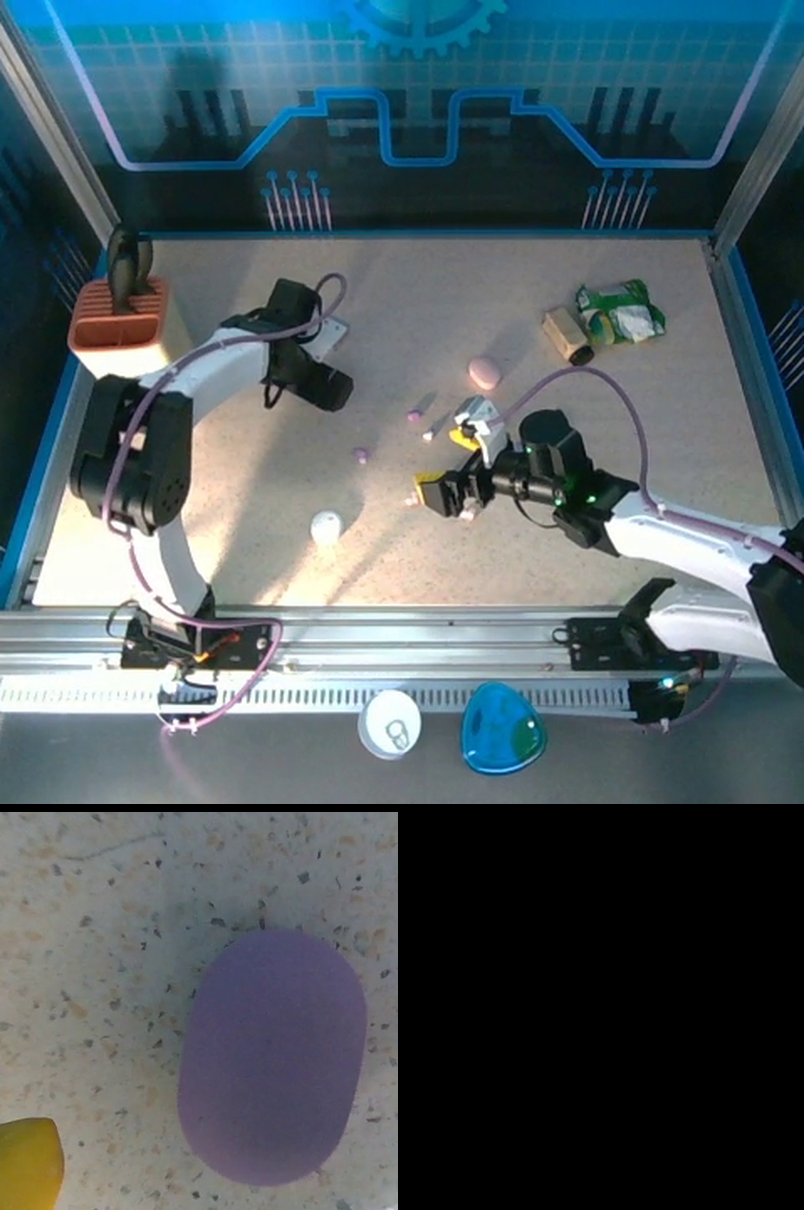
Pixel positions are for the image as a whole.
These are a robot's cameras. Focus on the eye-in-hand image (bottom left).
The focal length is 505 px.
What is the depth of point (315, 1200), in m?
0.140
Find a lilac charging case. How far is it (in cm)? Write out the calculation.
Location: (273, 1058)
Edge pixels: (249, 1183), (295, 931)
Size in the image = sqrt((295 - 249)**2 + (1183 - 931)**2) = 256 px
Physical size ~ 5.9 cm
Depth = focal length * physical size / size in the image = 505 * 5.9 / 256 = 11.6 cm
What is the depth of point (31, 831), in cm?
13.5
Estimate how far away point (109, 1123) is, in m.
0.140
